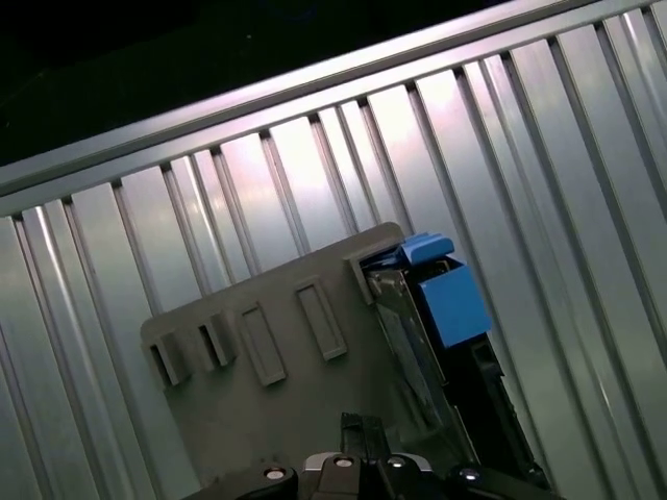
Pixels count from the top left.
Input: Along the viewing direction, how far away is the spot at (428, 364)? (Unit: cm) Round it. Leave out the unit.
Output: 17
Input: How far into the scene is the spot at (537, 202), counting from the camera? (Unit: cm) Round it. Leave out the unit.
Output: 32
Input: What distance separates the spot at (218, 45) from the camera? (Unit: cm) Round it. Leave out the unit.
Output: 105
